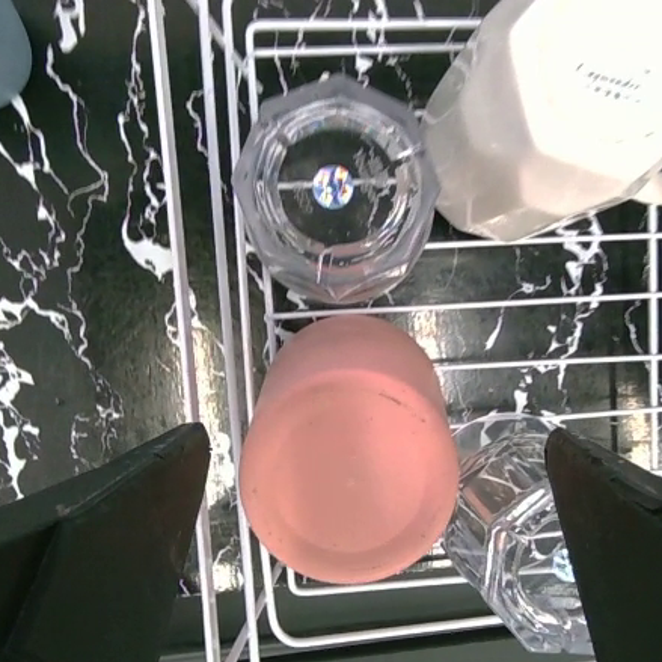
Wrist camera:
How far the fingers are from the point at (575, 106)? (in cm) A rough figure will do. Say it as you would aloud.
eleven centimetres
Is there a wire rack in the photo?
Yes, a white wire rack is visible.
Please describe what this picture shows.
A view between two dark gripper fingers shows a pink cup, clear faceted glasses and a whitish faceted vessel on a white wire rack, over a black surface with white marbled veins.
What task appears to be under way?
Possibly picking up or placing a cup on a rack.
